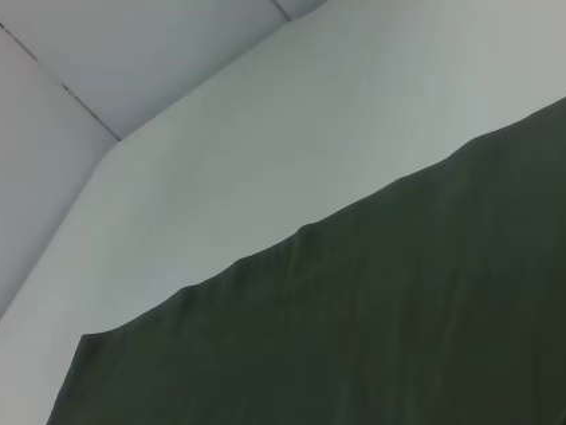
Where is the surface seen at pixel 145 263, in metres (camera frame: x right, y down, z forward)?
(-0.137, 0.051, 0.804)

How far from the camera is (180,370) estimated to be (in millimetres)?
585

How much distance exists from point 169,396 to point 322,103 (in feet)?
1.078

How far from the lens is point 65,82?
123.8 cm

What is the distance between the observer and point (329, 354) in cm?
46.7

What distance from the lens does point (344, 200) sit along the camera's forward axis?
595 mm

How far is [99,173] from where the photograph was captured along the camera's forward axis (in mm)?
1231

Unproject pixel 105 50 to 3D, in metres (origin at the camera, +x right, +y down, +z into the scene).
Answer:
(-0.255, -0.232, 1.174)

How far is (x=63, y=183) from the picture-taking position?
1198 millimetres

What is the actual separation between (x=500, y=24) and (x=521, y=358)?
1.101ft

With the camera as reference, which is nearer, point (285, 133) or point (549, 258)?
point (549, 258)

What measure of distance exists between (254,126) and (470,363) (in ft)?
1.727

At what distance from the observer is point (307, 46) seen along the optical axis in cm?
93.6

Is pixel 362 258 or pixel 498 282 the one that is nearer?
pixel 498 282

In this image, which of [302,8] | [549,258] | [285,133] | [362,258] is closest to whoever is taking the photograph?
[549,258]

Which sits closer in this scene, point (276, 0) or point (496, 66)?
point (496, 66)

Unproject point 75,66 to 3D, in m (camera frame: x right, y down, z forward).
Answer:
(-0.307, -0.216, 1.211)

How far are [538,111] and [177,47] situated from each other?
725 mm

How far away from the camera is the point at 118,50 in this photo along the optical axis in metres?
1.168

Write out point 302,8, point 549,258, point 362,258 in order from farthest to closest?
point 302,8, point 362,258, point 549,258

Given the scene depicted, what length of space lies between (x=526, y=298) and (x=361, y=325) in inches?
4.21

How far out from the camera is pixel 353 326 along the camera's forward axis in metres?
0.470

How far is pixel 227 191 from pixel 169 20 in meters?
0.414
